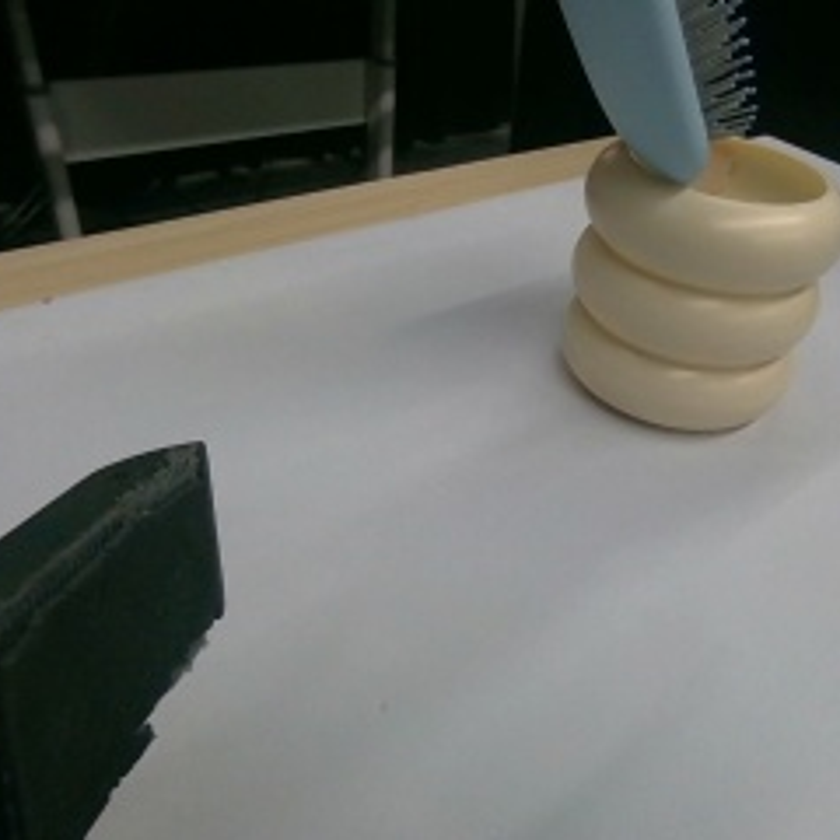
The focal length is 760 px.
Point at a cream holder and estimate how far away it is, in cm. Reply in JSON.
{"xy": [705, 257], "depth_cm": 26.5}
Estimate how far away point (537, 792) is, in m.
0.192
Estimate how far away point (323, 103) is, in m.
1.707
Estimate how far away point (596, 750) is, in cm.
20.3
